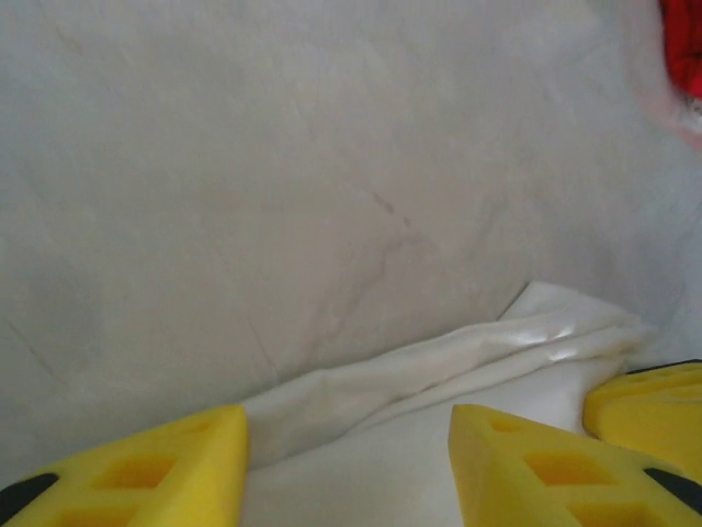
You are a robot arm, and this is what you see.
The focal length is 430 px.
Question: Guess how far the surface at 119,193 is from the lens.
Answer: 9.3 cm.

Question: Guess how far the surface at 244,103 is from the lens.
Answer: 11.3 cm.

Question: Guess how far the surface at 95,434 is from the lens.
Answer: 8.6 cm.

